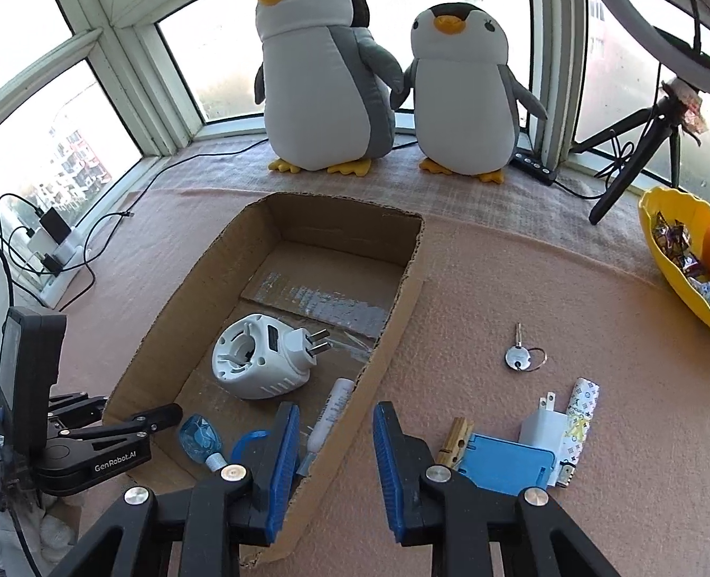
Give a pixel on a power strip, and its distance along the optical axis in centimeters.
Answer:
[59,276], 39.7 centimeters

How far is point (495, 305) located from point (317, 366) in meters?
0.16

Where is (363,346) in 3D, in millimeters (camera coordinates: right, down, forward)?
(6, 45, 249)

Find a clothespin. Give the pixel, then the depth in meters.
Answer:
(455, 441), 0.184 meters

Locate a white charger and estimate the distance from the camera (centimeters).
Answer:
(542, 426), 16.3 centimeters

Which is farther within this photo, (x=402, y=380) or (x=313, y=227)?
(x=313, y=227)

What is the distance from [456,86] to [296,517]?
1.290ft

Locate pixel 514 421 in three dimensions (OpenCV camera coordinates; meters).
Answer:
(0.116, 0.091, 0.200)

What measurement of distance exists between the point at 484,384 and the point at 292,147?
14.23 inches

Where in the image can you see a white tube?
(330, 412)

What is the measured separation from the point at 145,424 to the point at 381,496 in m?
0.18

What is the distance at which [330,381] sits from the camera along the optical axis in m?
0.24

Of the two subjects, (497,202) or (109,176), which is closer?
(497,202)

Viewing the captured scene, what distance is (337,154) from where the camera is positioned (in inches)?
15.52

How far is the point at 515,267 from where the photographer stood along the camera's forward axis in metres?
0.28

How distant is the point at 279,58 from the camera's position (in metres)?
0.32

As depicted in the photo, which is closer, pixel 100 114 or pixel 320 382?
pixel 320 382

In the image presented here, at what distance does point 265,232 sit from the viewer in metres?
0.32

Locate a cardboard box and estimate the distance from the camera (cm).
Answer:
(397, 304), 19.8 cm

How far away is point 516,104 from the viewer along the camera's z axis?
28.9 cm

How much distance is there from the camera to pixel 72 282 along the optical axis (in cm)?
41.3

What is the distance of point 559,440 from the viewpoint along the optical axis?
0.16 meters

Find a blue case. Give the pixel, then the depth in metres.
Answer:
(505, 463), 0.160 metres
